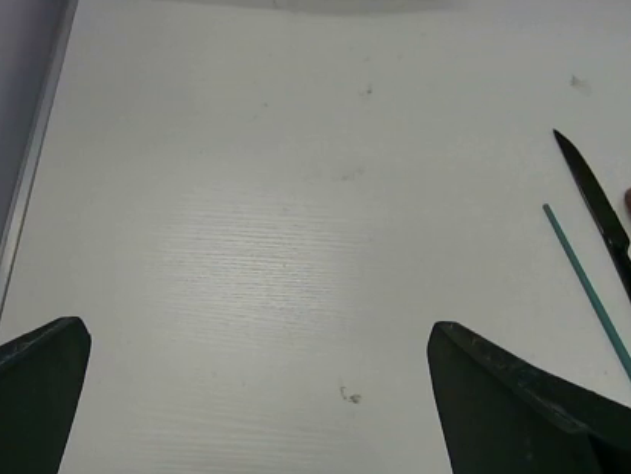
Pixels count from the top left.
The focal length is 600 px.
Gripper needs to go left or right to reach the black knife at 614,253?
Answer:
right
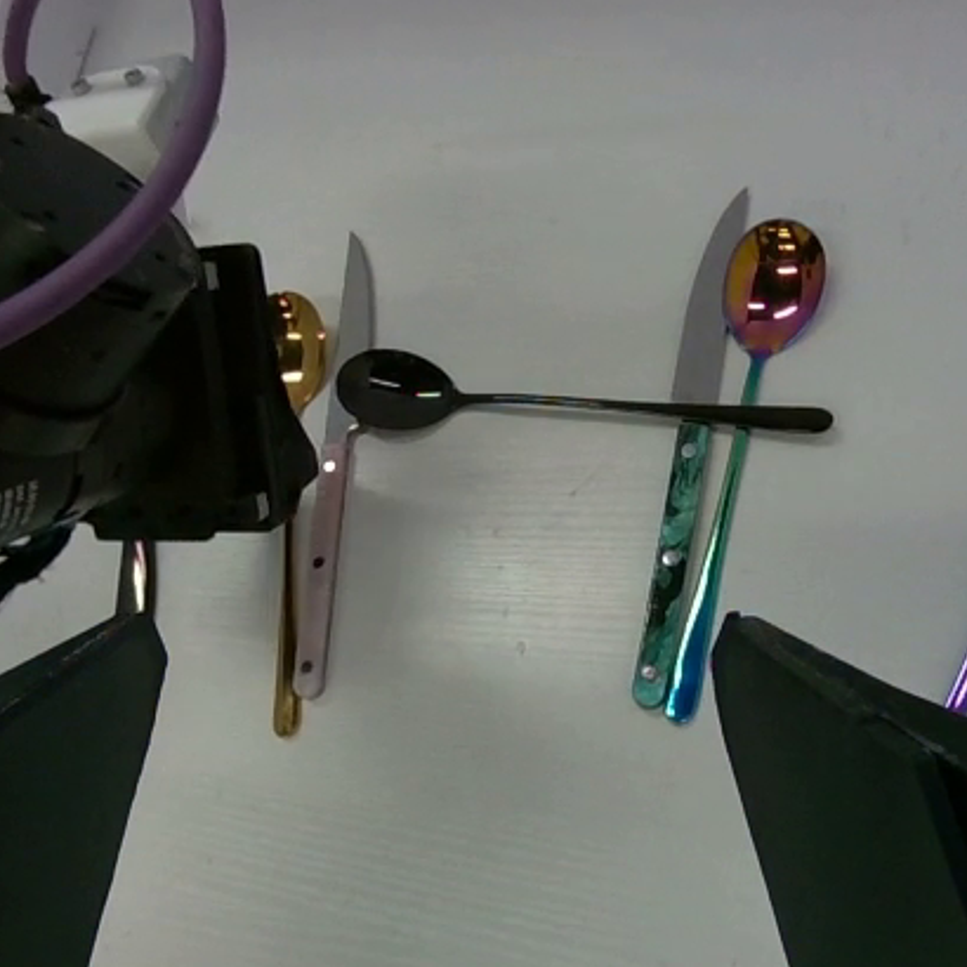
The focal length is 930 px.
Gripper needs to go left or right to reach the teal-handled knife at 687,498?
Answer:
right
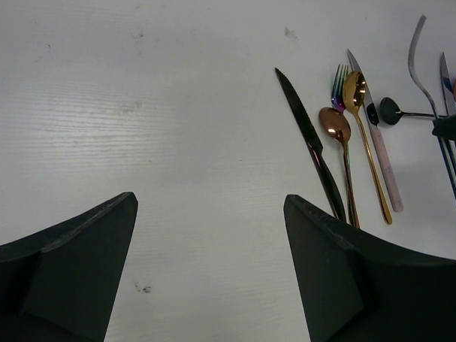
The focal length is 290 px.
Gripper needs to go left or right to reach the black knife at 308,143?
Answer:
right
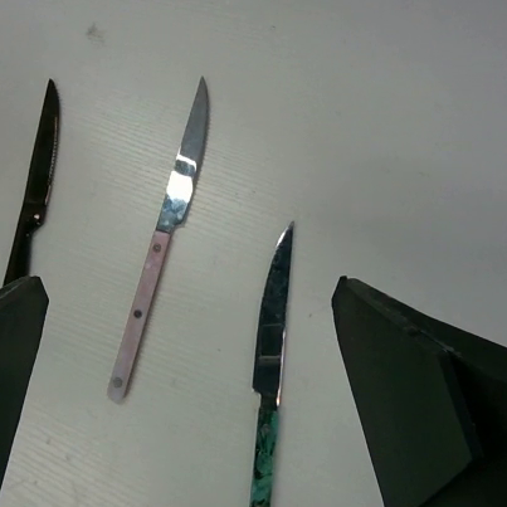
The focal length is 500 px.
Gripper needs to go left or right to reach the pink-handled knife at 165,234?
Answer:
left
